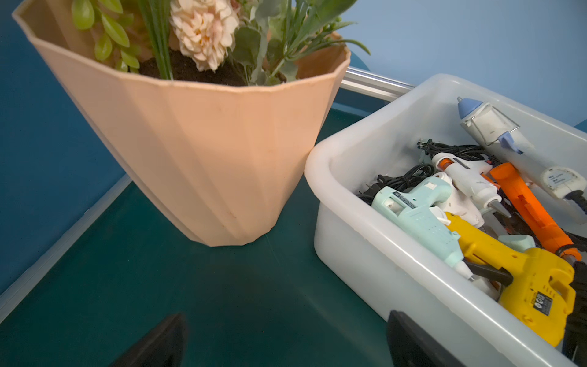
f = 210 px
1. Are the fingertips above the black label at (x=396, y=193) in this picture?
No
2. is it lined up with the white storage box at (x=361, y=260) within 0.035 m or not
No
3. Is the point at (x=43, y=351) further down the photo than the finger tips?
Yes
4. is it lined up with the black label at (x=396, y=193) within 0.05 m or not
No
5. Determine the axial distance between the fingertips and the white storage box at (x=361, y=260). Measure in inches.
2.9 in
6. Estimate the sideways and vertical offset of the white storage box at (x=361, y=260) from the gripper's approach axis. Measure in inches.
2.4 in to the right / 1.5 in down
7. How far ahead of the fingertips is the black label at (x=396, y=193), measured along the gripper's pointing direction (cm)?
13.9 cm
